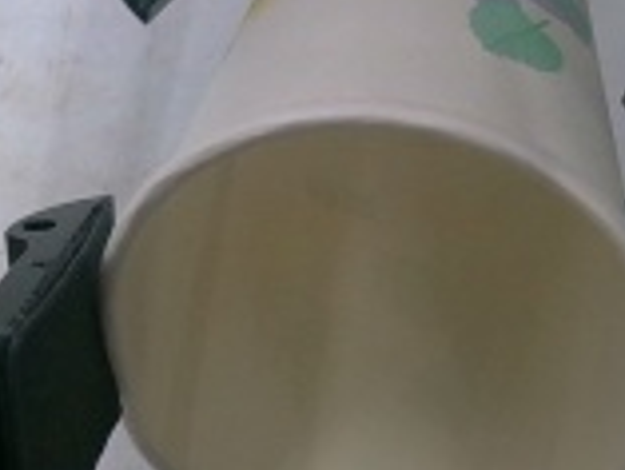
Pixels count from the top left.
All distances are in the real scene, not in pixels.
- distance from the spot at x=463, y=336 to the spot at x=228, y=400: 1.0 in.
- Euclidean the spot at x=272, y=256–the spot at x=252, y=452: 0.9 in.
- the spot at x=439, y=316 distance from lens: 3.2 in.
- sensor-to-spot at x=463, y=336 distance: 3.2 in.
